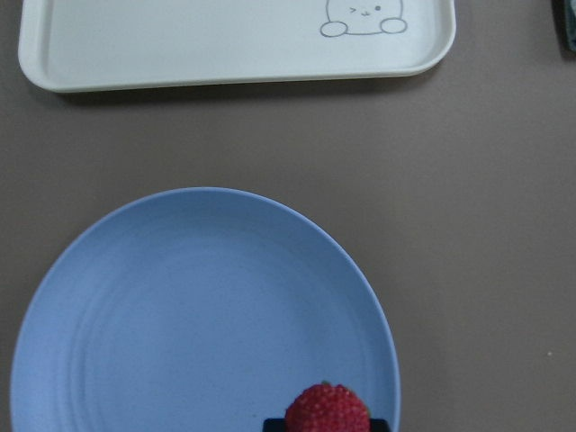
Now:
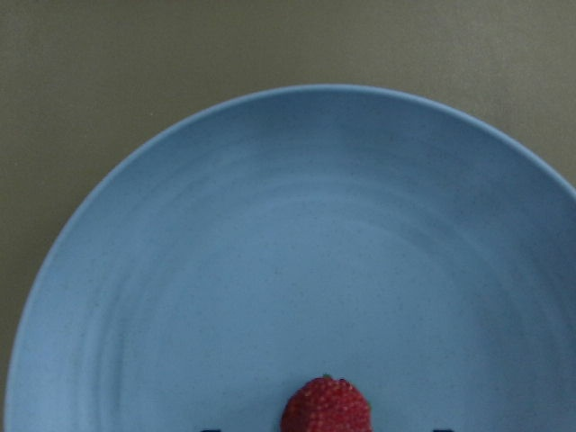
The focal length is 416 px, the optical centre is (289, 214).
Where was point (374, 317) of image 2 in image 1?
[243, 326]
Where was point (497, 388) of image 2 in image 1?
[315, 366]
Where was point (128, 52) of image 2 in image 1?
[77, 152]
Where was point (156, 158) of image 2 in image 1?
[96, 236]
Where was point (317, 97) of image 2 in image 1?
[195, 194]
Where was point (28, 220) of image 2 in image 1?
[14, 274]
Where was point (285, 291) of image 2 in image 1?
[187, 313]
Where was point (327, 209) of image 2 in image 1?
[212, 259]
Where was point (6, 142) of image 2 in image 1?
out of view
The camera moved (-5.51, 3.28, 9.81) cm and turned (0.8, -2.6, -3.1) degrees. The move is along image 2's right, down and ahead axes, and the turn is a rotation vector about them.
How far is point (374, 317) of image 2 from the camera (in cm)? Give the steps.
In image 1: (243, 326)
Lens distortion: small
Corrected for the turn = (243, 326) rotated by (-0.8, 2.6, 3.1) degrees = (256, 330)
Disparity in x = 256 - 374 = -118 px
Pixels from centre = 256 - 289 = -33 px
Depth = (focal length * move right - pixels from centre * move ahead) / disparity = (416 * (-5.51) - (-33) * 9.81) / (-118) = (-2292.16 - (-323.73)) / (-118) = -1968.43 / (-118) = 16.7 cm
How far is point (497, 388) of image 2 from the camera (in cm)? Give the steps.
In image 1: (315, 366)
Lens distortion: small
Corrected for the turn = (315, 366) rotated by (-0.8, 2.6, 3.1) degrees = (326, 375)
Disparity in x = 326 - 497 = -171 px
Pixels from centre = 326 - 289 = 37 px
Depth = (focal length * move right - pixels from centre * move ahead) / disparity = (416 * (-5.51) - 37 * 9.81) / (-171) = (-2292.16 - 362.97) / (-171) = -2655.13 / (-171) = 15.5 cm
